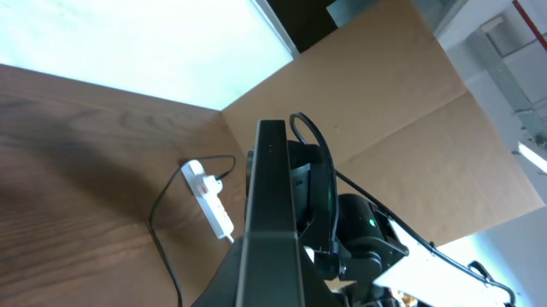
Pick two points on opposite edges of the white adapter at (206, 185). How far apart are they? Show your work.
Real size ≈ 21.4 cm
Edge pixels: (192, 159), (231, 233)
Size in the image = √((231 - 192)² + (233 - 159)²) = 84 px
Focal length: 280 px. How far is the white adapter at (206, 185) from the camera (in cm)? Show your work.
Depth = focal length · real size / size in the image = 280 · 21.4 / 84 = 71.3 cm
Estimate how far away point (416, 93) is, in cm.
90.1
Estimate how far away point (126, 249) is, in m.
0.448
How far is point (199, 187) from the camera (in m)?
0.677
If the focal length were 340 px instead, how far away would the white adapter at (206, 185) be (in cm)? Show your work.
Depth = focal length · real size / size in the image = 340 · 21.4 / 84 = 86.6 cm
